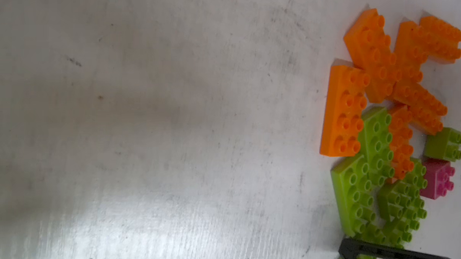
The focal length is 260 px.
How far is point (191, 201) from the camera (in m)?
0.15
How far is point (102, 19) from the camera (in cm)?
11.7
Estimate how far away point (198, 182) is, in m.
0.15
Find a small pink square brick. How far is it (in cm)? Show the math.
Position in the image: (438, 175)
Edges: (435, 199), (440, 160)
Apparent span = sqrt((440 - 435)**2 + (199 - 160)**2) = 39 px
True span ~ 3.9 cm
Depth = focal length * true span / apparent span = 260 * 3.9 / 39 = 26.0 cm
